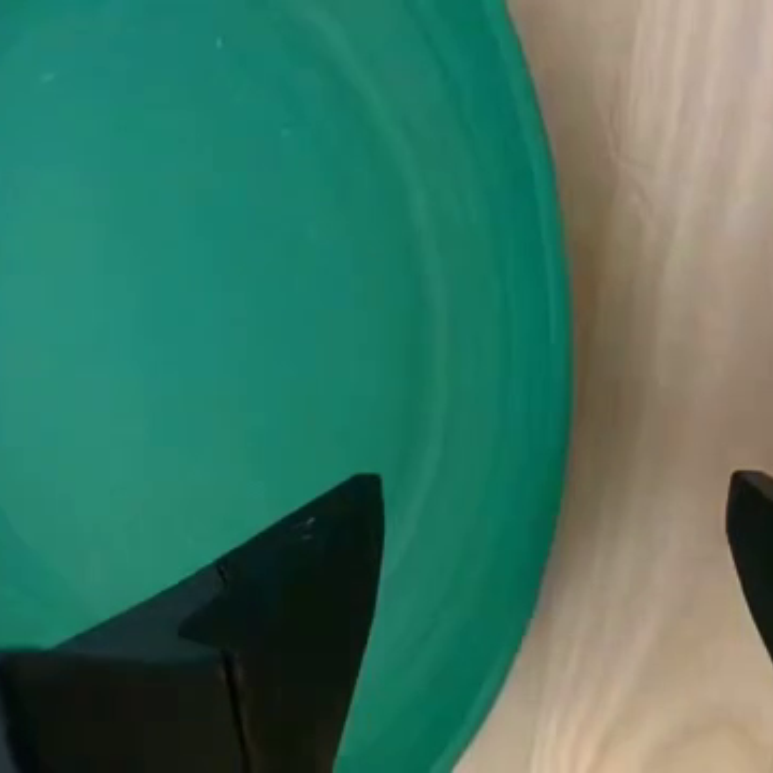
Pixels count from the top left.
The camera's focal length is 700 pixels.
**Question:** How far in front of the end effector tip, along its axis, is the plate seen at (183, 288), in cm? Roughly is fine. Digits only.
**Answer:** 6

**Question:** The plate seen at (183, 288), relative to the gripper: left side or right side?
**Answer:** left

